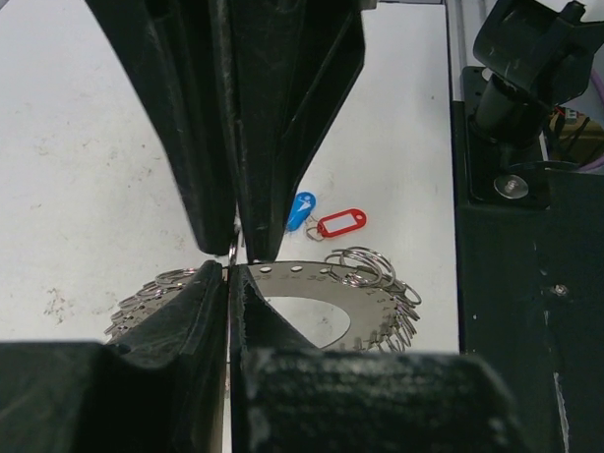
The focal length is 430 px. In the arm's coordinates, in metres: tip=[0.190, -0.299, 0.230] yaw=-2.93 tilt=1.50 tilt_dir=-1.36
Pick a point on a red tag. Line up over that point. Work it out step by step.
Red tag: at (347, 221)
Going straight down, the gripper lands at: (227, 270)
Gap right in the picture ≈ 0.083 m
Gap up in the picture ≈ 0.164 m
Picture right, in the arm's axes = (cos(yaw), sin(yaw)) = (cos(-2.93), sin(-2.93)) = (-0.978, -0.210)
Picture up, in the arm's axes = (-sin(yaw), cos(yaw)) = (0.210, -0.978)
Move = gap right × picture right + gap up × picture up = 0.083 × (-0.978, -0.210) + 0.164 × (0.210, -0.978) = (-0.047, -0.178) m
New position = tip + move = (0.190, -0.299) + (-0.047, -0.178) = (0.143, -0.477) m
Length of the move = √((-0.047)² + (-0.178)²) = 0.184 m
Lined up already (within 0.02 m)? 0.184 ≥ 0.02, so no
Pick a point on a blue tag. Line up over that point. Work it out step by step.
Blue tag: at (307, 202)
Going straight down, the gripper lands at: (227, 270)
Gap right in the picture ≈ 0.047 m
Gap up in the picture ≈ 0.188 m
Picture right, in the arm's axes = (cos(yaw), sin(yaw)) = (cos(-2.93), sin(-2.93)) = (-0.978, -0.210)
Picture up, in the arm's axes = (-sin(yaw), cos(yaw)) = (0.210, -0.978)
Move = gap right × picture right + gap up × picture up = 0.047 × (-0.978, -0.210) + 0.188 × (0.210, -0.978) = (-0.006, -0.194) m
New position = tip + move = (0.190, -0.299) + (-0.006, -0.194) = (0.184, -0.493) m
Length of the move = √((-0.006)² + (-0.194)²) = 0.194 m
Lined up already (within 0.02 m)? 0.194 ≥ 0.02, so no
